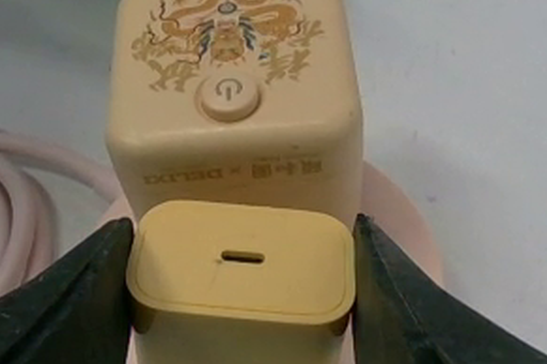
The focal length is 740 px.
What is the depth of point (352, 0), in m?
0.303
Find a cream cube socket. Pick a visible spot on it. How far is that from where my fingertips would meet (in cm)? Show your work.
Where the fingertips would meet: pixel (239, 241), depth ≈ 14.9 cm
Cream cube socket: pixel (234, 89), depth ≈ 16.0 cm
Ahead = object depth − fingertip depth = 16.0 − 14.9 = 1.1 cm
Right of the fingertips ≈ -0.2 cm
Down from the fingertips ≈ -3.2 cm
Distance = √(ahead² + right² + down²) = √(1.1² + (-0.2)² + (-3.2)²) = 3.4 cm
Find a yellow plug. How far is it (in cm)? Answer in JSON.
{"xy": [239, 267], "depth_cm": 13.7}
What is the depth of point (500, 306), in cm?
22.1
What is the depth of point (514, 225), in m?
0.237
